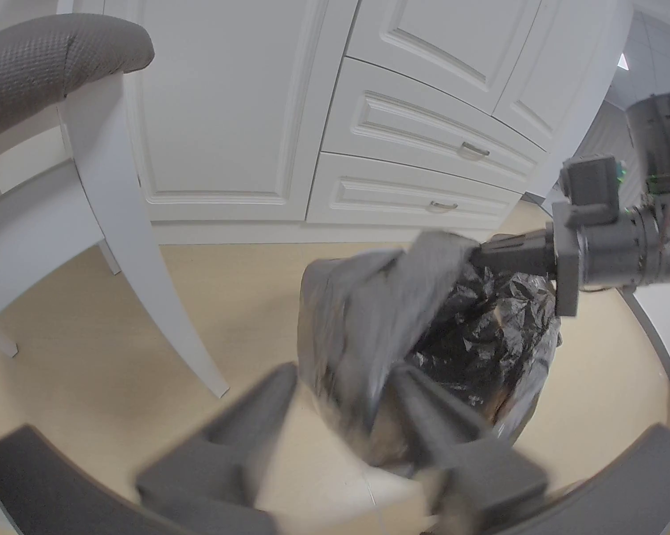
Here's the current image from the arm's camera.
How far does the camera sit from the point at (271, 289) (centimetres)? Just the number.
50.0
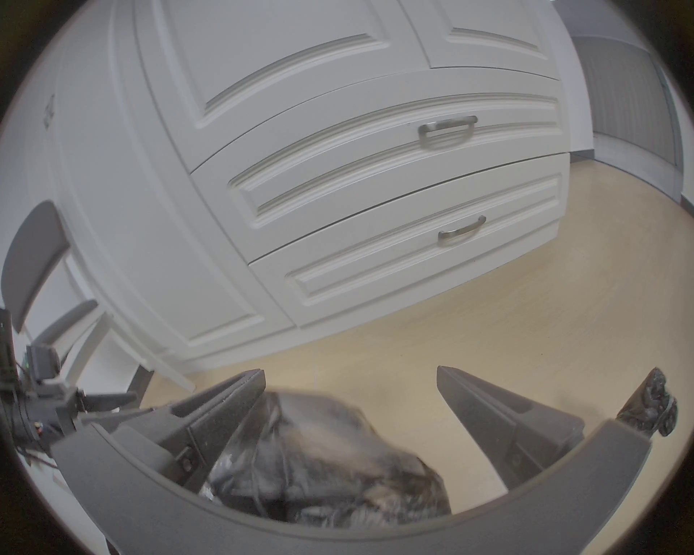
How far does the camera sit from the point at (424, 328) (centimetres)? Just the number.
38.2
